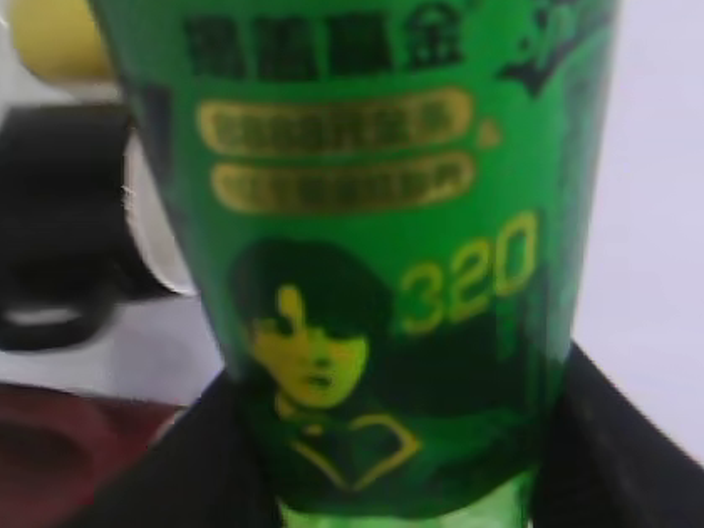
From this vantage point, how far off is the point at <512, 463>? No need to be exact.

10 centimeters

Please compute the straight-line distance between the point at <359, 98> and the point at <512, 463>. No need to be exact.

5 centimeters

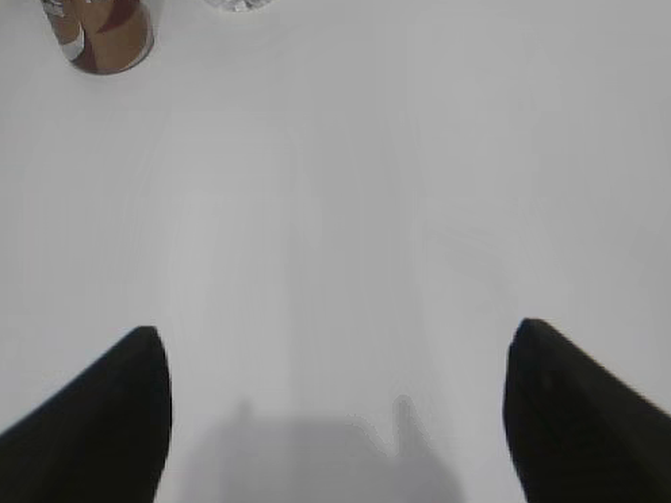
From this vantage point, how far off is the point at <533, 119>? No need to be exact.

39 centimeters

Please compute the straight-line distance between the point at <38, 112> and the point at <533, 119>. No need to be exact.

30 centimeters

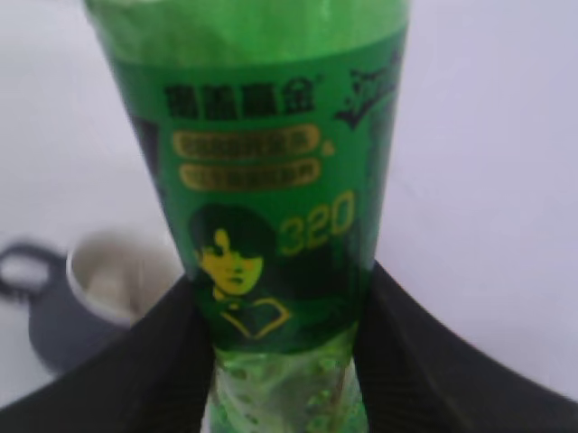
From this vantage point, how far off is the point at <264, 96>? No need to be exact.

6 centimeters

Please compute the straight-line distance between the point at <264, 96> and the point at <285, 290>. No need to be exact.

4 centimeters

